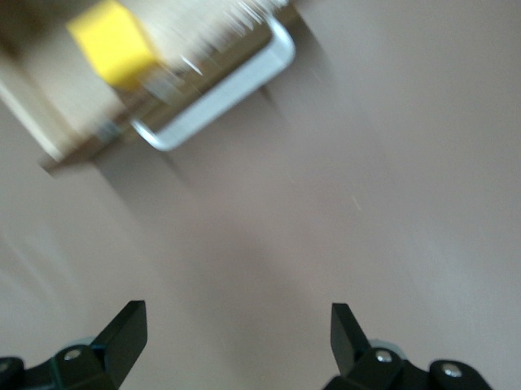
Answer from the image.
Input: Which way to the handle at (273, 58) from the tool tip, left or right?
Output: The handle? right.
Input: Does the end effector have to travel left to line up with the small bright yellow cube? True or false?
Output: true
Input: Question for the scene: gripper goes 8 inches ahead in its facing direction — is the handle still beyond it? True or false?
Output: false
Input: Tell me whether the jaws would still fall short of the small bright yellow cube once pushed 2.5 inches along their axis. True or false?
Output: true
